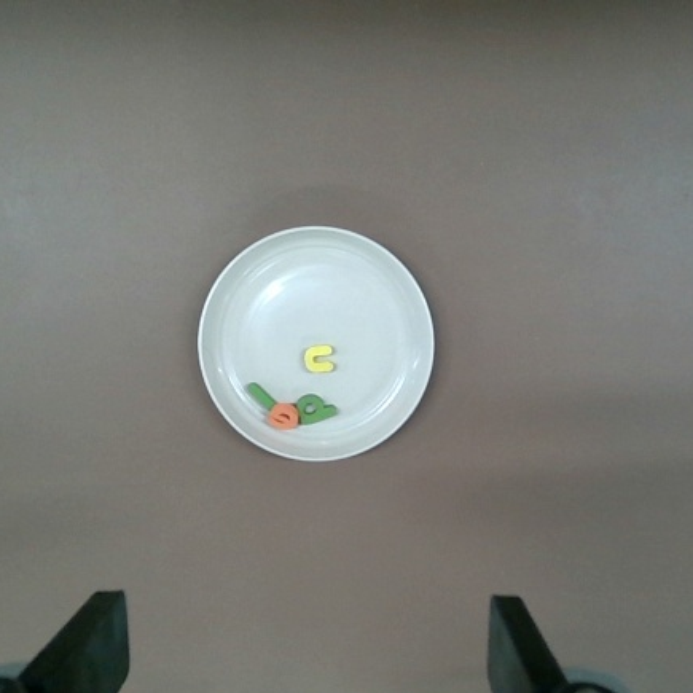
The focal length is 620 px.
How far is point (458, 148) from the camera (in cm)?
52.0
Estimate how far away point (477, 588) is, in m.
0.58
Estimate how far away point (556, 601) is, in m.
0.58
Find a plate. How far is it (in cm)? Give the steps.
Position in the image: (313, 314)
Endpoints: (232, 260), (399, 427)
Apparent size = √((399 − 232)² + (427 − 260)²) = 236 px
Physical size ≈ 19.9 cm
Depth = focal length × physical size / apparent size = 620 × 19.9 / 236 = 52.3 cm
